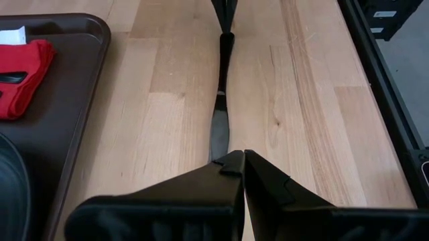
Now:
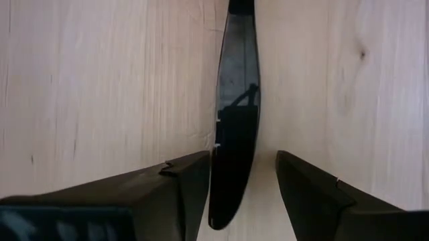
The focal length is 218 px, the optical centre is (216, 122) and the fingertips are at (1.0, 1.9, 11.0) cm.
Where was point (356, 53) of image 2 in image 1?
[275, 123]
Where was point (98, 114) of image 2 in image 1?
[158, 152]
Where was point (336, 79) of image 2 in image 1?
[268, 134]
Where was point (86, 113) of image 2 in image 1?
[152, 151]
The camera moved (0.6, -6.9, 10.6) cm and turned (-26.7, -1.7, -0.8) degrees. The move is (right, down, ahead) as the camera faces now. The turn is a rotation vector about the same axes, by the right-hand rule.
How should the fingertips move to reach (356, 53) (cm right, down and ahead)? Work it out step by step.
In image 1: (275, 123)
Lens distortion: small
Without the rotation = (275, 123) rotated by (26.7, 1.7, 0.8) degrees = (290, 14)
Parallax in x = 290 - 356 = -66 px
Pixels from centre = 290 - 216 = 74 px
Depth = (focal length * move right - pixels from centre * move ahead) / parallax = (218 * 0.6 - 74 * 10.6) / (-66) = (130.8 - 784.4) / (-66) = -653.6 / (-66) = 9.9 cm
Right of the camera: about 6.5 cm
Down from the camera: about -3.2 cm
Offset = (right, down, depth) - fingertips = (6.5, -3.2, 9.9) - (1.0, 1.9, 11.0) = (5.5, -5.1, -1.1) cm
Would closing now pinch that exact spot? no
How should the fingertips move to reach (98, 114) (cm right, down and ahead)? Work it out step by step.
In image 1: (158, 152)
Lens distortion: small
Without the rotation = (158, 152) rotated by (26.7, 1.7, 0.8) degrees = (163, 47)
Parallax in y = 47 - 114 = -67 px
Pixels from centre = 47 - 122 = -75 px
Depth = (focal length * move down - pixels from centre * move ahead) / parallax = (218 * (-6.9) - (-75) * 10.6) / (-67) = (-1504.2 - (-795)) / (-67) = -709.2 / (-67) = 10.6 cm
Right of the camera = (x - centre x) * depth / focal length = (98 - 216) * 10.6 / 218 = -5.7 cm
Down from the camera = (y - centre y) * depth / focal length = (114 - 122) * 10.6 / 218 = -0.4 cm
Offset = (right, down, depth) - fingertips = (-5.7, -0.4, 10.6) - (1.0, 1.9, 11.0) = (-6.7, -2.3, -0.4) cm
Would closing now pinch that exact spot? no
